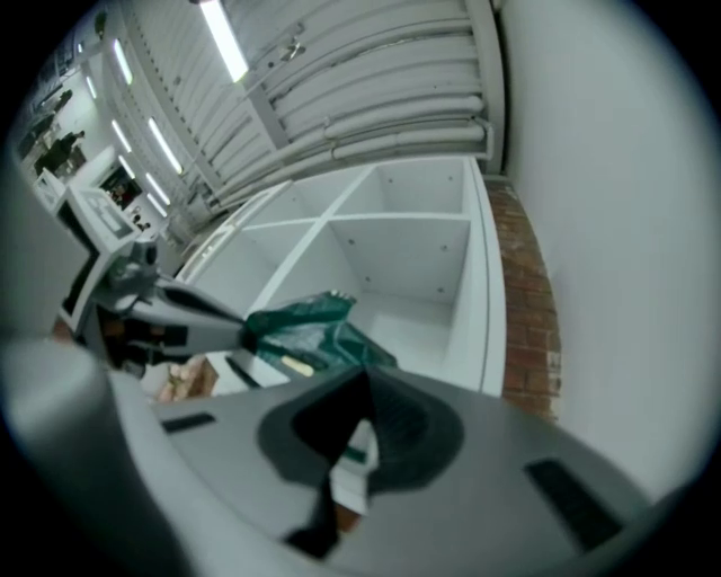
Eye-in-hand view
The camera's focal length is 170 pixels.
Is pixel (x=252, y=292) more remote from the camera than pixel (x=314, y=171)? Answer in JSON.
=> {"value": false}
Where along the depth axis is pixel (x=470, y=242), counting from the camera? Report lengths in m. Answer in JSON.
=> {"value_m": 0.213}
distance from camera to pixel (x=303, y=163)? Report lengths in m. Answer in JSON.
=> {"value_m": 1.160}
